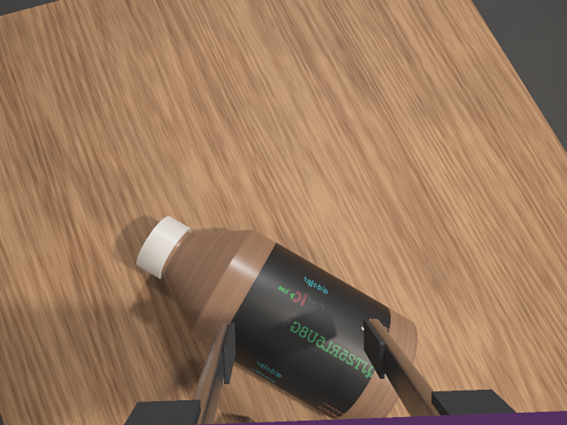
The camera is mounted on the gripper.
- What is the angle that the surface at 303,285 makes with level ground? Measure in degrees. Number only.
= 28
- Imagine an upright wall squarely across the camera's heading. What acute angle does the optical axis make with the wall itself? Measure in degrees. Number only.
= 16
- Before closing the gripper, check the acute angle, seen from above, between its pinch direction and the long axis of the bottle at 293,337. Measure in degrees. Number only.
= 31
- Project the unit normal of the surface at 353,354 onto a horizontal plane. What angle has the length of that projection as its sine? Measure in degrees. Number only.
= 3
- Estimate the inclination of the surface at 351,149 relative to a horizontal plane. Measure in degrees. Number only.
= 0
